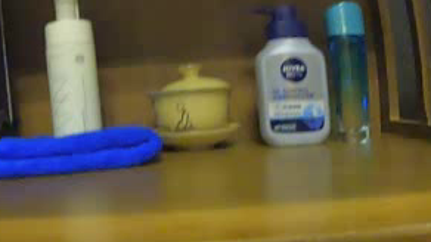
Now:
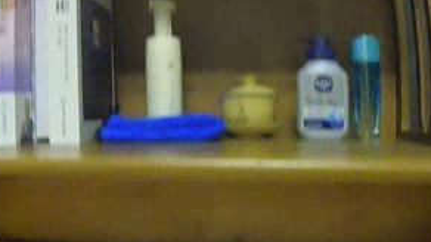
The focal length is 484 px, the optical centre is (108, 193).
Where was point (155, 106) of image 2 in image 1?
[63, 118]
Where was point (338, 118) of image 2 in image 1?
[317, 115]
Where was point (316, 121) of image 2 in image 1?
[287, 122]
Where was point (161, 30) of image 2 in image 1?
[65, 12]
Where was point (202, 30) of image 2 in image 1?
[120, 10]
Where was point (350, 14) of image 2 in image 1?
out of view
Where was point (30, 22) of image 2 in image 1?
out of view
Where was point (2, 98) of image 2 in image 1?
out of view
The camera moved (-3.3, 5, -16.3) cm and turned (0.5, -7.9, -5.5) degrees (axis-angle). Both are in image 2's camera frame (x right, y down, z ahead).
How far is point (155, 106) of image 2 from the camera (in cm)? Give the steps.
Match in image 1: (63, 118)
Lens distortion: too large to triangulate
Estimated depth ≈ 57.1 cm
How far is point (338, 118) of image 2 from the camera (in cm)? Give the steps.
Match in image 1: (317, 115)
Lens distortion: too large to triangulate
Estimated depth ≈ 52.2 cm
